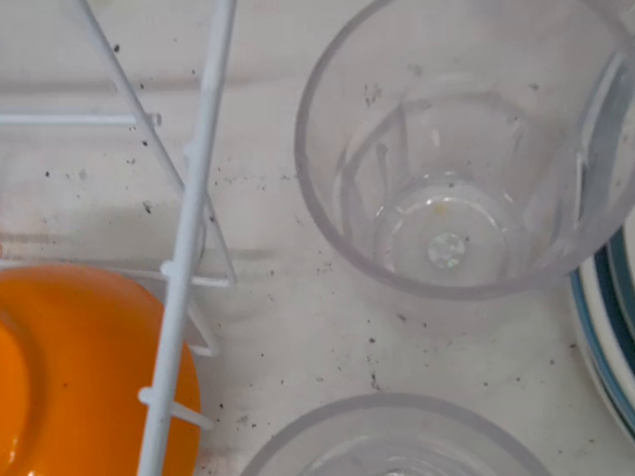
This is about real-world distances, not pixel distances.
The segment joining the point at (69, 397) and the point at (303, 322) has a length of 0.102 m.
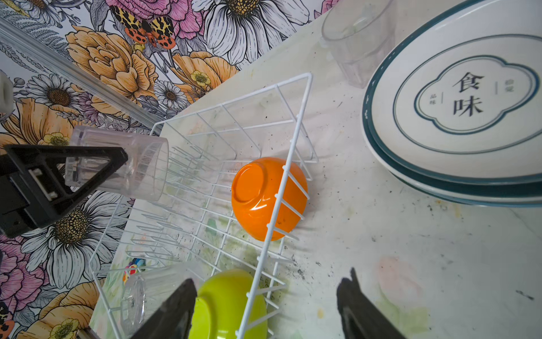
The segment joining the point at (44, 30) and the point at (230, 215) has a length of 0.774 m.
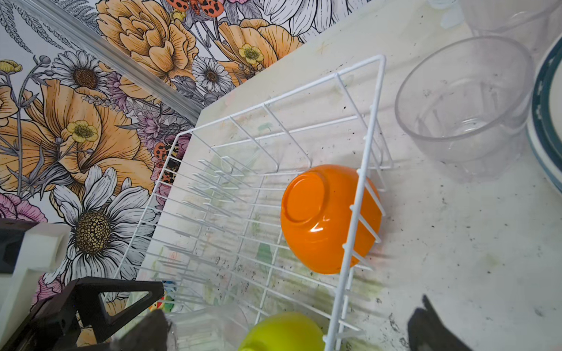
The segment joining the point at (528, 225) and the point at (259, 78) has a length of 0.591 m.
